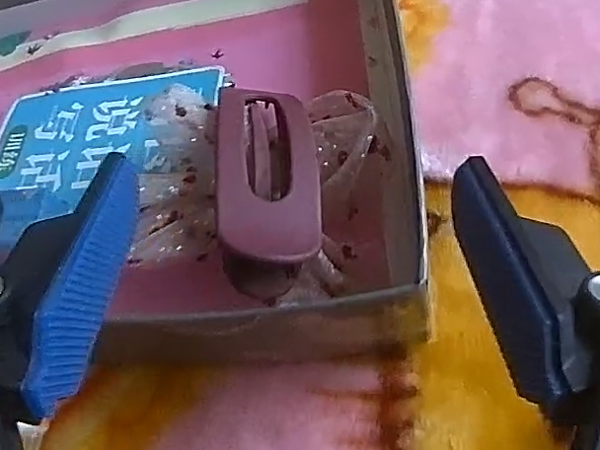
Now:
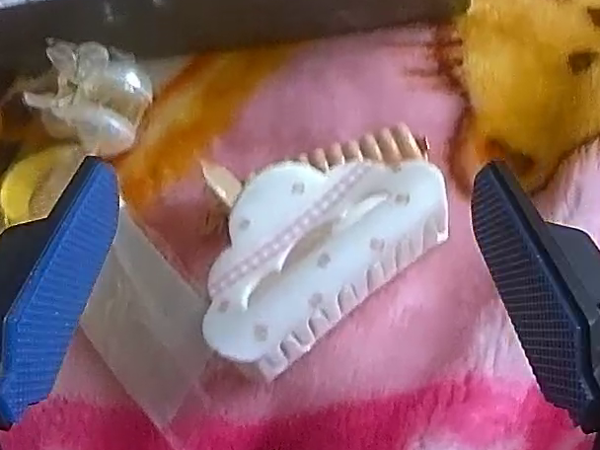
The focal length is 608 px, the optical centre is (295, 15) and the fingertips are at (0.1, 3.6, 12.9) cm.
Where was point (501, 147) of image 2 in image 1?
out of view
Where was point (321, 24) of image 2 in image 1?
[238, 359]
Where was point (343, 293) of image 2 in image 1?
out of view
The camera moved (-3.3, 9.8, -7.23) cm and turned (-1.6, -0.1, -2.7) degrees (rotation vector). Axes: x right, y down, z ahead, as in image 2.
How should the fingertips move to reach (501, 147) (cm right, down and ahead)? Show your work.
In image 1: out of view, so can't triangulate
Depth ~ 19.0 cm
Right of the camera ~ 6.8 cm
Down from the camera ~ 4.4 cm
Offset = (right, down, depth) - fingertips = (6.8, 4.4, 19.0) - (0.1, 3.6, 12.9) = (6.7, 0.8, 6.1) cm
Between the fingers? no
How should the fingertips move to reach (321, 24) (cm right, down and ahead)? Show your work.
In image 1: (238, 359)
Lens distortion: too large to triangulate
Depth ~ 24.2 cm
Right of the camera = (x - centre x) * depth / focal length = (321 - 295) * 24.2 / 608 = 1.0 cm
Down from the camera = (y - centre y) * depth / focal length = (24 - 15) * 24.2 / 608 = 0.4 cm
Offset = (right, down, depth) - fingertips = (1.0, 0.4, 24.2) - (0.1, 3.6, 12.9) = (0.9, -3.2, 11.3) cm
Between the fingers? no
